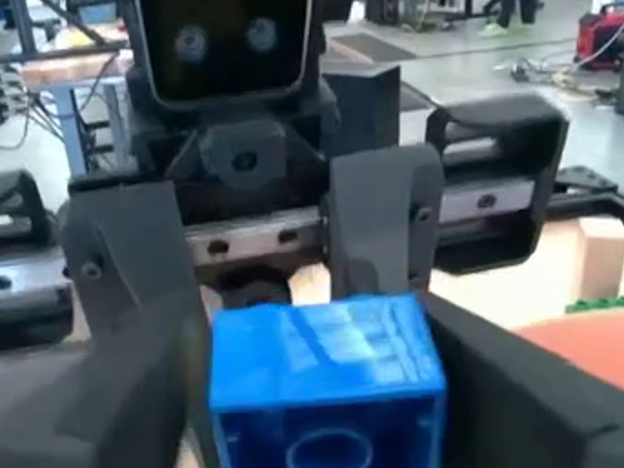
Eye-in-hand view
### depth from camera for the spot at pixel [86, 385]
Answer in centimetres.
6.7 cm

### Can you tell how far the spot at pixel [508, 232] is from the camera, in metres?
0.199 m

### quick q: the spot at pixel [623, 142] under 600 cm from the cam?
yes

